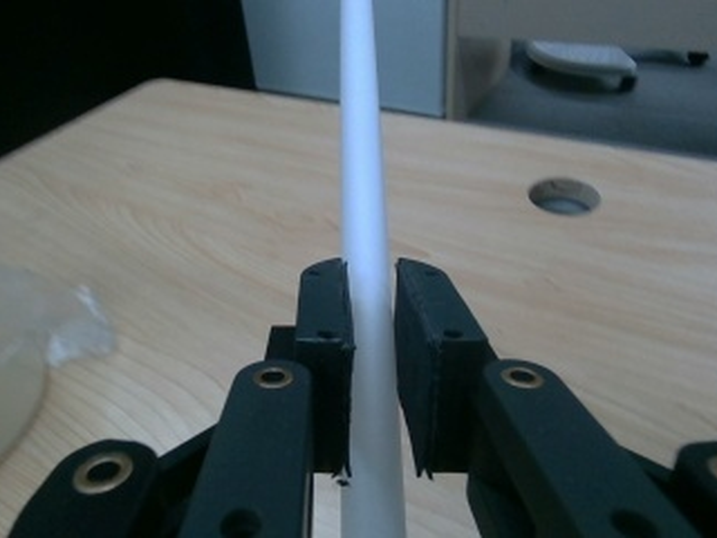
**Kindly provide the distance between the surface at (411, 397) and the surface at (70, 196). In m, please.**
Around 0.459 m

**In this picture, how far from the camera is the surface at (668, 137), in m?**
Around 1.507 m

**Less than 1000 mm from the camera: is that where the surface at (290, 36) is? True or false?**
False

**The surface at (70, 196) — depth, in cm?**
Around 44.0 cm

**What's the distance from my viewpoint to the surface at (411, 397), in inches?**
Around 3.4 in

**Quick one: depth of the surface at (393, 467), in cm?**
Around 8.6 cm

